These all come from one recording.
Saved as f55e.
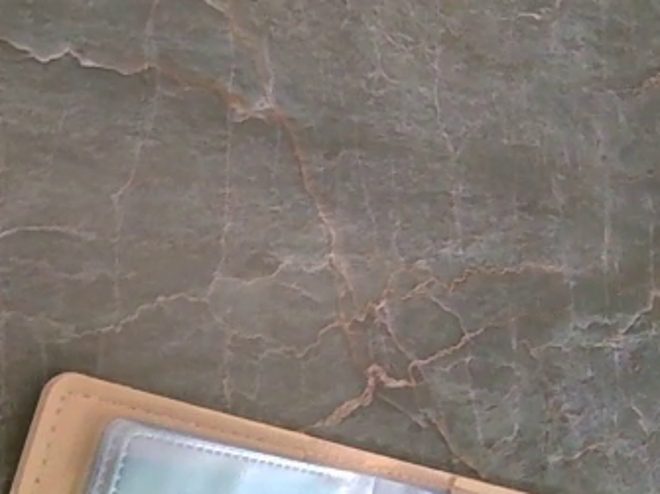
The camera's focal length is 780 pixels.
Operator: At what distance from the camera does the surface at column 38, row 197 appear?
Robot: Depth: 13.7 cm.
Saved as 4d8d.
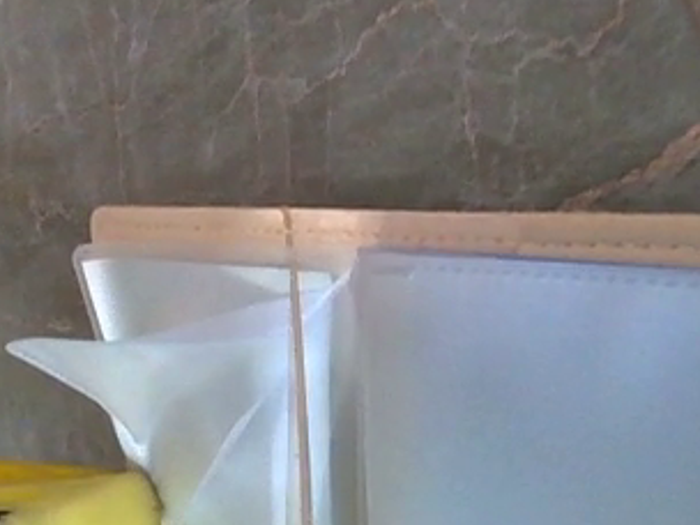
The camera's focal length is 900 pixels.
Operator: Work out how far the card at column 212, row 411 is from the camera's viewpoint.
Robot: It's about 15.3 cm away.
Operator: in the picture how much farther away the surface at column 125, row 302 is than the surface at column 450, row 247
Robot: Estimated 4.1 cm.
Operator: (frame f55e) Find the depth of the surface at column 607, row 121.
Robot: It's roughly 22.7 cm from the lens.
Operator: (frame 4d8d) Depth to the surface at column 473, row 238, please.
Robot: Around 12.0 cm.
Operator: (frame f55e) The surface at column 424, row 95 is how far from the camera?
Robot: 18.9 cm or so.
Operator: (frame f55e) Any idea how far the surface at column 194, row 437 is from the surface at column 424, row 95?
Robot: About 9.7 cm.
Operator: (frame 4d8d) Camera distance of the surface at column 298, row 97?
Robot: Close to 14.5 cm.
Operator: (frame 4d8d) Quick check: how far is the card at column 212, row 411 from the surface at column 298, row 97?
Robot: That's roughly 5.4 cm.
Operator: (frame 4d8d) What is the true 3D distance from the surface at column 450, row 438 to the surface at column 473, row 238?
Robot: About 2.7 cm apart.
